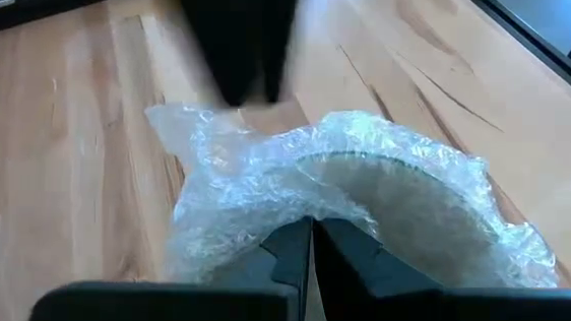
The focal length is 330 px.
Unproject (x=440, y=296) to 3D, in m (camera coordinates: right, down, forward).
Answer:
(0.017, 0.015, 0.035)

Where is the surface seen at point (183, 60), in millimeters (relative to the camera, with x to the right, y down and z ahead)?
(-76, -74, 244)

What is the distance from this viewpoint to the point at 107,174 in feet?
0.66

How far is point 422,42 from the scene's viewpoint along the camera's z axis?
237mm

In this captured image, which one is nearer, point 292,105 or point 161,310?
point 161,310

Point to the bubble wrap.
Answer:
(289, 198)

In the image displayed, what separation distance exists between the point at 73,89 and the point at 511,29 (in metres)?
0.32

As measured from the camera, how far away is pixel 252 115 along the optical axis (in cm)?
21.6

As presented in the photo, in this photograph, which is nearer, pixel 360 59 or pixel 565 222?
pixel 565 222

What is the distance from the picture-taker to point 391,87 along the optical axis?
0.719 feet

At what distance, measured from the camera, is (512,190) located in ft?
0.59

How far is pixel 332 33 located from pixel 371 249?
0.687 ft

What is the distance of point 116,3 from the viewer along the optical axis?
28.2 centimetres

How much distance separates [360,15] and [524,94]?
12.5 centimetres

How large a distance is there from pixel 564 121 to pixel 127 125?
10.78 inches

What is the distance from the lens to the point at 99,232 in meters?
0.18

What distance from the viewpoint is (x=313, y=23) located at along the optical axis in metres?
0.25

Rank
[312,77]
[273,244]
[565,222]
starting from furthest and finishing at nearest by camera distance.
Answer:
1. [312,77]
2. [565,222]
3. [273,244]
